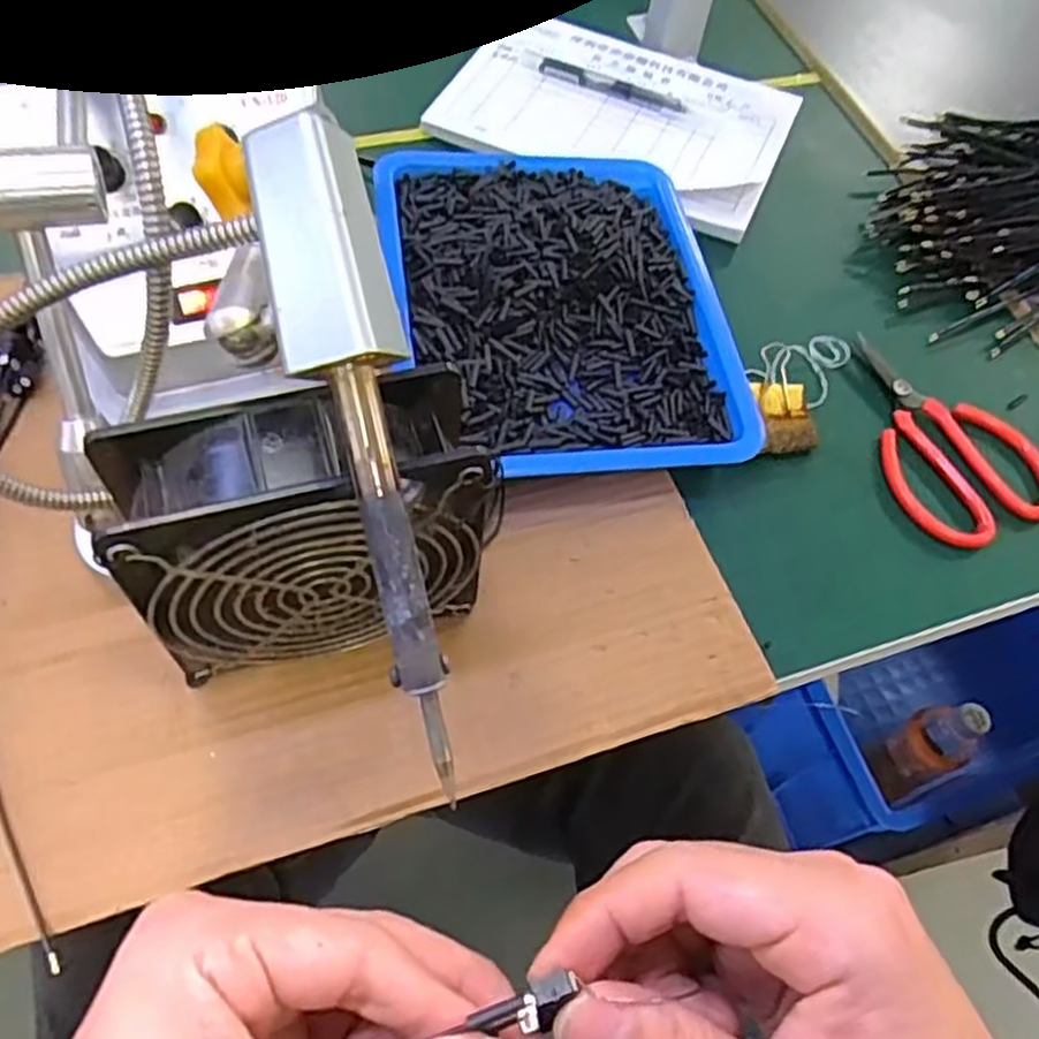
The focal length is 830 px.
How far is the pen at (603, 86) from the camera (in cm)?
55.3
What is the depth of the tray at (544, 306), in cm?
44.3
